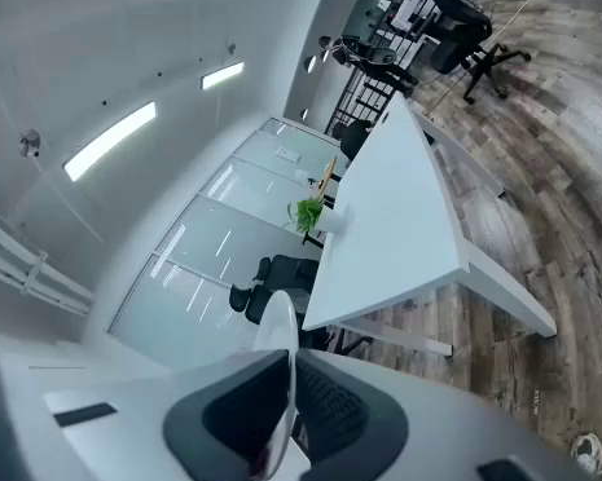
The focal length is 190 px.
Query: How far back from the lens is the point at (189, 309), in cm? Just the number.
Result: 204.9
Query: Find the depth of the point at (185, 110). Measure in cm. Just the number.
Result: 270.4
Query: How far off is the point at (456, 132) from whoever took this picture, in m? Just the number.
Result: 1.302
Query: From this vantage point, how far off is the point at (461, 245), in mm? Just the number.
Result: 227
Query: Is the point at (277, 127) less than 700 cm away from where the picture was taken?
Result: Yes.
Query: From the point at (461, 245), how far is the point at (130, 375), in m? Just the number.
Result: 2.853
